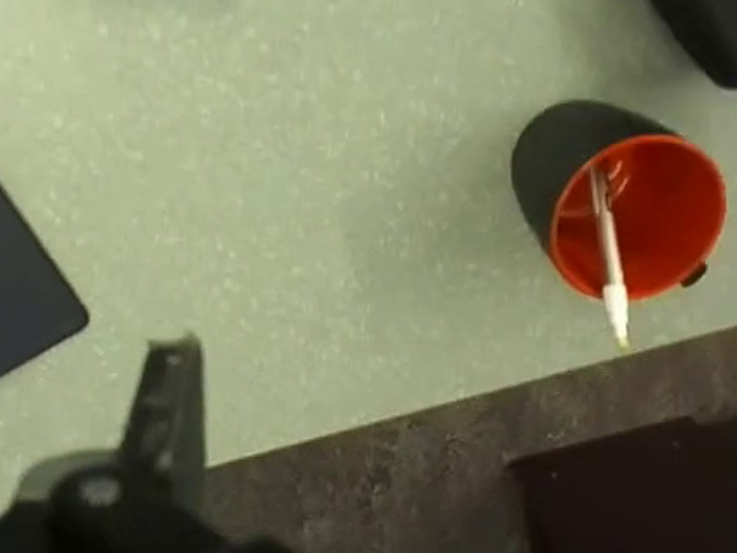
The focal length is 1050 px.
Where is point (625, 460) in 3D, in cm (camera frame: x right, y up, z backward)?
(39.3, -28.4, -168.0)

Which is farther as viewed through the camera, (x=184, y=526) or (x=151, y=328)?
(x=151, y=328)

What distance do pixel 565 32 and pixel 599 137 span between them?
80 mm

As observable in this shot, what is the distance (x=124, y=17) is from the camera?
0.512 metres

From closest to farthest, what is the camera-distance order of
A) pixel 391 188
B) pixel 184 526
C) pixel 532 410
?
pixel 184 526
pixel 391 188
pixel 532 410

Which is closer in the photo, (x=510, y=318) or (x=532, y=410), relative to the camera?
(x=510, y=318)

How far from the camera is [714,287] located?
66.5 centimetres

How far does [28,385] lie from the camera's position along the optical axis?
595 mm

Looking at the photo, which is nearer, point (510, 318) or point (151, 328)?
point (151, 328)

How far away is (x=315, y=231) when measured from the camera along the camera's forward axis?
0.589 meters

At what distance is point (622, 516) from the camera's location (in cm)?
158.1

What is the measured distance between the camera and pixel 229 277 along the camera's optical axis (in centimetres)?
59.1

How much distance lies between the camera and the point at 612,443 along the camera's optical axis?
5.628 feet

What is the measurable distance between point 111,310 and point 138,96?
0.416 feet

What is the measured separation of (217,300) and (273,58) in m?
0.144

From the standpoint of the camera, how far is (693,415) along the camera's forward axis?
174.0 centimetres

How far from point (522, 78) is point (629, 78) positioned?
0.200 feet

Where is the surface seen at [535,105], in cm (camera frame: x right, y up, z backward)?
(8.9, 9.3, -58.2)

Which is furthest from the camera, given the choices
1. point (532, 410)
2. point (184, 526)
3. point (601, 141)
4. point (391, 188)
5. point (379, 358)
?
point (532, 410)

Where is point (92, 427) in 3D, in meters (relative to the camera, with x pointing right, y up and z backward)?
(-0.165, -0.090, -0.617)

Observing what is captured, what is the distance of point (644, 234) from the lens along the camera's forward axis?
0.577 metres

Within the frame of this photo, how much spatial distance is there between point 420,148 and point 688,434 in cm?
126.4

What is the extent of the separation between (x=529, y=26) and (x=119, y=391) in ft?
1.010
